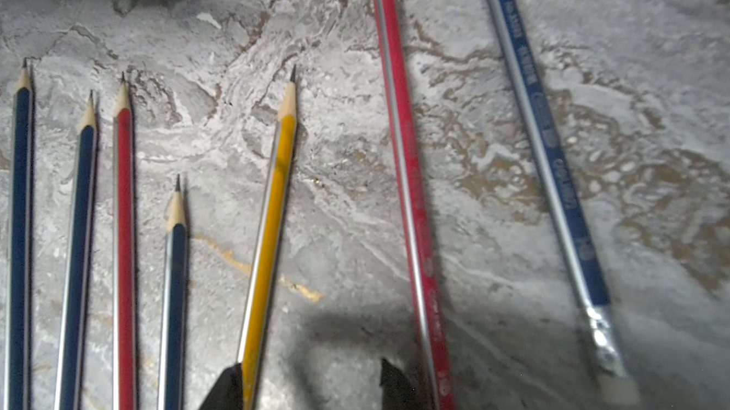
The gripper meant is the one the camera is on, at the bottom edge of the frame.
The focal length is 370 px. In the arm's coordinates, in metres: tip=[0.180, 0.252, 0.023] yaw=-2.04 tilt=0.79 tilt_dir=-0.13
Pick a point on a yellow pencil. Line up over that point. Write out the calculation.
Yellow pencil: pixel (268, 224)
Going straight down, the gripper lands at: (334, 377)
Error right in the picture: about -0.021 m
Error up in the picture: about 0.043 m
Picture right, in the arm's axes = (cos(yaw), sin(yaw)) = (cos(-2.04), sin(-2.04)) = (-0.452, -0.892)
Picture up, in the arm's axes = (-sin(yaw), cos(yaw)) = (0.892, -0.452)
Move = error right * picture right + error up * picture up = -0.021 * (-0.452, -0.892) + 0.043 * (0.892, -0.452) = (0.048, -0.001) m
Target = tip + move = (0.180, 0.252) + (0.048, -0.001) = (0.228, 0.251) m
Length of the move = sqrt(0.048^2 + (-0.001)^2) = 0.048 m
Lined up to begin with (within 0.02 m)? 0.048 >= 0.02, so no
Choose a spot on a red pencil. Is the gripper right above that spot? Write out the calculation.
Red pencil: pixel (406, 157)
Going straight down, the gripper lands at: (334, 377)
Error right in the picture: about 0.025 m
Error up in the picture: about 0.061 m
Picture right, in the arm's axes = (cos(yaw), sin(yaw)) = (cos(-2.04), sin(-2.04)) = (-0.452, -0.892)
Picture up, in the arm's axes = (-sin(yaw), cos(yaw)) = (0.892, -0.452)
Move = error right * picture right + error up * picture up = 0.025 * (-0.452, -0.892) + 0.061 * (0.892, -0.452) = (0.043, -0.050) m
Target = tip + move = (0.180, 0.252) + (0.043, -0.050) = (0.223, 0.202) m
Length of the move = sqrt(0.043^2 + (-0.050)^2) = 0.066 m
Lined up (within 0.02 m)? 0.066 >= 0.02, so no
